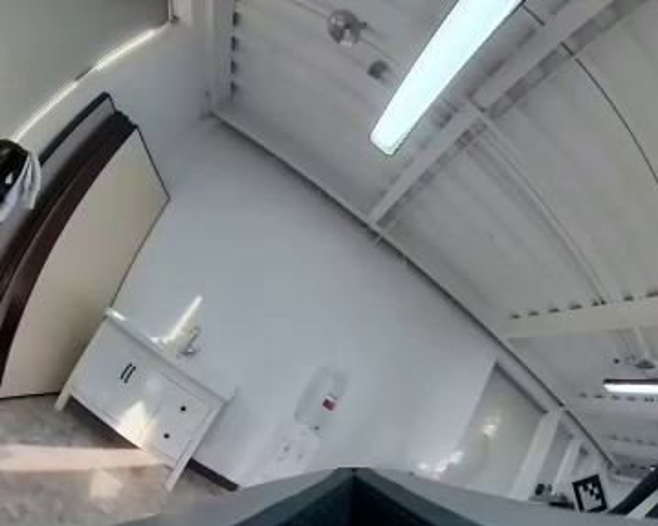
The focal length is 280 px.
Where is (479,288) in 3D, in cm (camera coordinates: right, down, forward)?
(167.6, 22.8, 285.0)

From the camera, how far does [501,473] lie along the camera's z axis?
2.553 metres

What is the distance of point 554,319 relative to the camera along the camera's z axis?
7.369 ft

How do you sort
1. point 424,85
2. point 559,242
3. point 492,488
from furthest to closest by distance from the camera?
1. point 492,488
2. point 559,242
3. point 424,85

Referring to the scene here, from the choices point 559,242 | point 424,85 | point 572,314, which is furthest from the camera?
point 572,314

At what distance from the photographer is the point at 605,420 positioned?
2.768 metres

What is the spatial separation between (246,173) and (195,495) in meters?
2.915

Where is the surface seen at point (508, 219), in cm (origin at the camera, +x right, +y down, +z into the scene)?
(142.0, -41.7, 201.9)

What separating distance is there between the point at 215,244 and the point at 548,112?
2677mm

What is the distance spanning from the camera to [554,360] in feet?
9.066

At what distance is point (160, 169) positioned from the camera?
263.6 cm

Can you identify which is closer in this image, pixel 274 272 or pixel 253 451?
pixel 253 451

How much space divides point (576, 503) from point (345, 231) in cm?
280.7

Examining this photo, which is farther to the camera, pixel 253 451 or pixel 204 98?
pixel 204 98

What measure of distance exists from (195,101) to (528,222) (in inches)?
125.68

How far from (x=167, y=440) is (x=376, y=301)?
86.10 inches

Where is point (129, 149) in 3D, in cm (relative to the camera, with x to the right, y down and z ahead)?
(-135.7, -84.3, 172.9)

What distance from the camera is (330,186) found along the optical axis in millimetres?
2820

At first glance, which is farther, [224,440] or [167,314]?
[167,314]

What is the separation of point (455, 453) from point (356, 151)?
11.171 feet

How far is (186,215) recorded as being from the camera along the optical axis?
2.551 metres

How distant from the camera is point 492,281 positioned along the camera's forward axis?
263.4cm

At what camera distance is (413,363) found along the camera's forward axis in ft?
8.623
